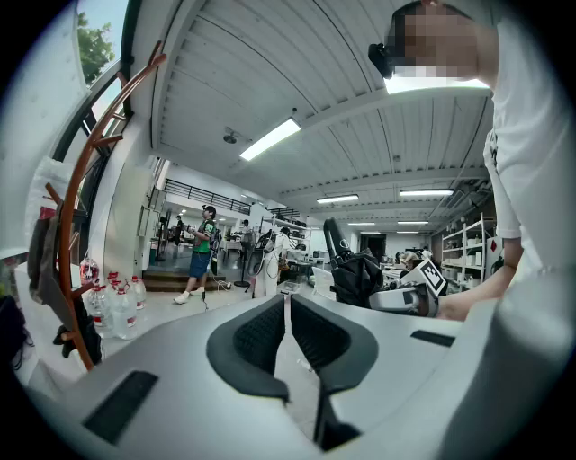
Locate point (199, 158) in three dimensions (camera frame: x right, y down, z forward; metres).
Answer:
(-2.055, -1.655, 2.645)

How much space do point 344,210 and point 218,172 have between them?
4.102 m

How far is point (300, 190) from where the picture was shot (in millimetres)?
3940

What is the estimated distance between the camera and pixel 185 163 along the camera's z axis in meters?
2.527

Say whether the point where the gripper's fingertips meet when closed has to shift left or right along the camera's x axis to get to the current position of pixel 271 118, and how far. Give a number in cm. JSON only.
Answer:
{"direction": "left", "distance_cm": 23.6}

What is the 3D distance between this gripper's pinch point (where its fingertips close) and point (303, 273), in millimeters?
4060

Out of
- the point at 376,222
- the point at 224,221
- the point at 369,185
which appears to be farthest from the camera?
the point at 224,221

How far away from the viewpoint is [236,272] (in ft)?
11.314

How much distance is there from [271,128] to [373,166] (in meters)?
2.051

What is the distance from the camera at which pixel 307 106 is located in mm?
1362

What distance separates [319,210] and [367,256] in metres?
4.642

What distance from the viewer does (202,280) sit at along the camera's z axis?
2.084 metres

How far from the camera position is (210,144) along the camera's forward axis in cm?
217.7

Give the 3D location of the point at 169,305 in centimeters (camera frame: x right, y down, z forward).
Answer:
(-168.6, 110.2, 143.0)

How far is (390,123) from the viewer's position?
4.239ft

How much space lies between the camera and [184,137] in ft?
6.225

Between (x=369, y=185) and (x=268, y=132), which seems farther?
(x=369, y=185)

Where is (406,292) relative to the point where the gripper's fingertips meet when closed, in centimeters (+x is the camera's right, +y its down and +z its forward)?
(16.4, 3.9, 4.0)

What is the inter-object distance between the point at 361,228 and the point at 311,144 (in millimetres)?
3804

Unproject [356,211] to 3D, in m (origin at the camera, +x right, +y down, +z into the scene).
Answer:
(2.367, -0.606, 4.344)

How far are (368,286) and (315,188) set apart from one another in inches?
146.08

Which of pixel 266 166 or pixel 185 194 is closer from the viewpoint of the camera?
pixel 266 166

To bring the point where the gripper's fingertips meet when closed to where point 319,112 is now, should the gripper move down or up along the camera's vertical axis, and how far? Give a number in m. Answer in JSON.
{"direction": "up", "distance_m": 1.557}

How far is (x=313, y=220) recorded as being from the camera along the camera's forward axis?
15.286 feet

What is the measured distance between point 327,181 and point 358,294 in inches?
138.17

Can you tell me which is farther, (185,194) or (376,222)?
(185,194)

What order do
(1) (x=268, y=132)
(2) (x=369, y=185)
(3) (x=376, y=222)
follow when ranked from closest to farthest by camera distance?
1. (1) (x=268, y=132)
2. (2) (x=369, y=185)
3. (3) (x=376, y=222)
